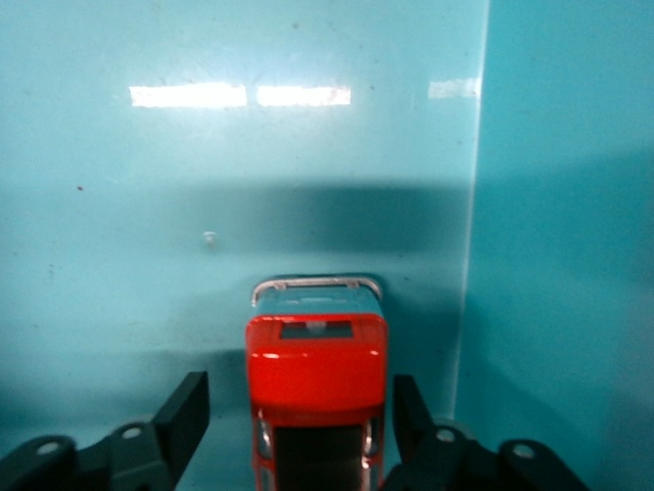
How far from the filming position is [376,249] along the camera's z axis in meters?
0.17

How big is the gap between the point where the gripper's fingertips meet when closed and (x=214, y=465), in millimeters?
71

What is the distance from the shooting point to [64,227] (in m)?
0.16

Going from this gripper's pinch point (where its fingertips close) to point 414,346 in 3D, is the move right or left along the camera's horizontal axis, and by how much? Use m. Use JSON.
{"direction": "right", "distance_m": 0.049}

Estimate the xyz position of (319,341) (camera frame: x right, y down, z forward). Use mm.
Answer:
(-3, 30, 126)

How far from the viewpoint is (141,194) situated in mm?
162

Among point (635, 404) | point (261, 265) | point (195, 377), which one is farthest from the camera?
point (261, 265)

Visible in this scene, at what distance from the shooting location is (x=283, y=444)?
0.416 ft

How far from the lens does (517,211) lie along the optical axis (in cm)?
13.4

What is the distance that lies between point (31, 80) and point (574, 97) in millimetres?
188

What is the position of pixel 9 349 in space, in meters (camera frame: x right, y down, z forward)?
(-0.143, 0.046, 0.175)

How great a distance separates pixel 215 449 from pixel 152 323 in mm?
69

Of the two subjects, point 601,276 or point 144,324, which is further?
point 144,324

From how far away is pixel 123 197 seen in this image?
6.37 inches

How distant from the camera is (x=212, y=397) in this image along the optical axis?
183 millimetres

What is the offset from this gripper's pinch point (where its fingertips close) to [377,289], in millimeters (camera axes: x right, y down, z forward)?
(32, -41, 8)

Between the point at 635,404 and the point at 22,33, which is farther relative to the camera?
the point at 22,33

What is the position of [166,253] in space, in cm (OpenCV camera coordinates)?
(-7.0, 0.3, 16.8)

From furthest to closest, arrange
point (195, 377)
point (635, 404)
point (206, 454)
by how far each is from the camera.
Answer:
point (206, 454)
point (195, 377)
point (635, 404)

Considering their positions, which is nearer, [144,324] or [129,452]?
[129,452]

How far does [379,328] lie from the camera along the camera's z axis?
0.13 meters

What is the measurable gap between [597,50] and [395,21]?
0.08 metres

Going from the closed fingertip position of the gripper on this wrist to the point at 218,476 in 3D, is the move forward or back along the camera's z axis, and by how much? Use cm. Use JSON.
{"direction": "forward", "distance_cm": 2.9}

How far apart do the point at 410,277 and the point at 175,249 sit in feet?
0.33

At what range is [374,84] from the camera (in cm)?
15.5

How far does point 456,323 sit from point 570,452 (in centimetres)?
7.3

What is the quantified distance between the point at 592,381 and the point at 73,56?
203mm
